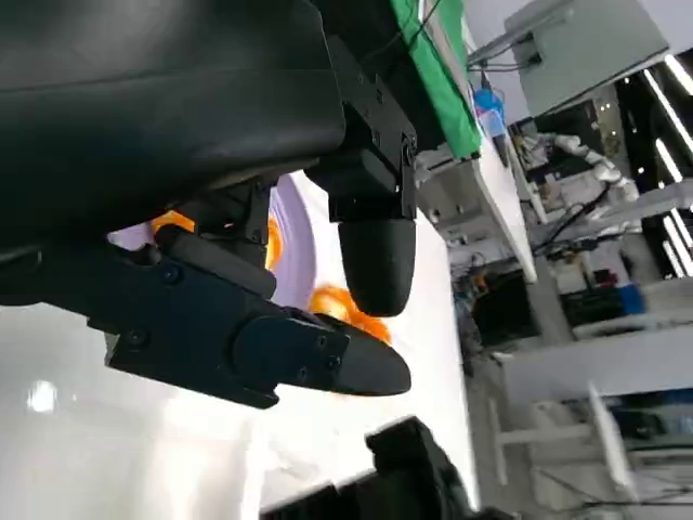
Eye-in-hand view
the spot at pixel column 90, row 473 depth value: 0.213 meters
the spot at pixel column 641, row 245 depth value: 4.543 meters
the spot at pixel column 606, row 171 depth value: 2.059 meters
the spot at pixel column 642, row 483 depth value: 3.549 meters
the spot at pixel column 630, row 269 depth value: 4.547 meters
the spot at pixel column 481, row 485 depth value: 2.302 meters
